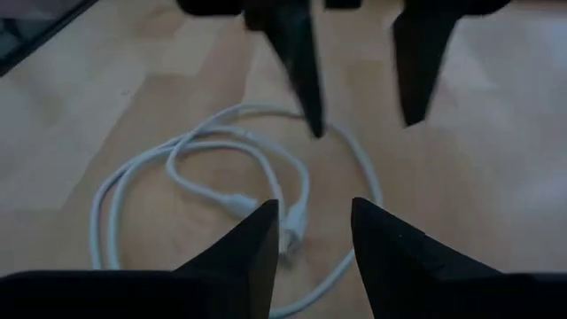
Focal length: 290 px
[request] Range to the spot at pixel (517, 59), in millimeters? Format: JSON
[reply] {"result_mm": 275}
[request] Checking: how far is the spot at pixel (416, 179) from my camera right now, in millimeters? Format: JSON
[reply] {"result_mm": 176}
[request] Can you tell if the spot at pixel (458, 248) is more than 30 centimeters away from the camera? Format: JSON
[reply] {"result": false}
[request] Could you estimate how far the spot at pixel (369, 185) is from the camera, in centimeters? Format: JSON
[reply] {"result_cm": 17.2}
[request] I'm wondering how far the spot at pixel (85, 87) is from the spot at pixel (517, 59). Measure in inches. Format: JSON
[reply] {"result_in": 15.6}
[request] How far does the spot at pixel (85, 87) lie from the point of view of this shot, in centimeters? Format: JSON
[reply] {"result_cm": 23.5}
